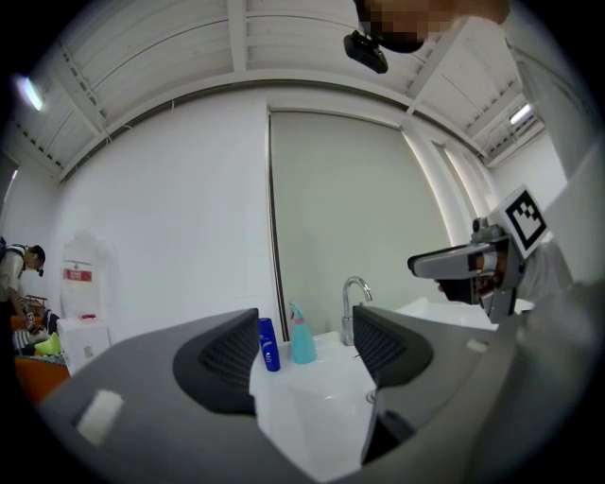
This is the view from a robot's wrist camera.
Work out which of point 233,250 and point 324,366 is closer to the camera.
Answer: point 324,366
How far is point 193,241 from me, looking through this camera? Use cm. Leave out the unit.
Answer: 51.7
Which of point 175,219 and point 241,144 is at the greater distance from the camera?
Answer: point 241,144
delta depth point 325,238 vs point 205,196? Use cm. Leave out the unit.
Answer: 20.3
